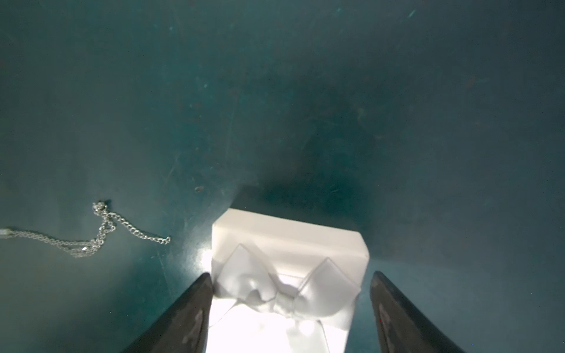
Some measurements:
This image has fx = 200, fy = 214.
Input: Can you tell me which is farther away, the point at <75, 318> or the point at <349, 48>?
Output: the point at <75, 318>
Input: Can you tell me which is farther away, the point at <338, 271> or the point at <108, 242>?
Output: the point at <108, 242>
Input: Give me the range from the camera to the point at <102, 36>. Report lengths in inches.
Output: about 4.2 inches
Input: For the log: distance between the point at <349, 48> and the point at <108, 242>, in inches?
Output: about 7.0 inches
Input: Taking depth into account, what's the distance between the point at <59, 91> and the point at <75, 318>, in inches?
Output: about 5.7 inches
Input: I want to know how far the point at <59, 91> is from the camera. Report lengths in inches.
Output: about 4.5 inches
Input: So how far away from us is the point at <221, 141> in this picture, in inches?
Output: about 4.3 inches
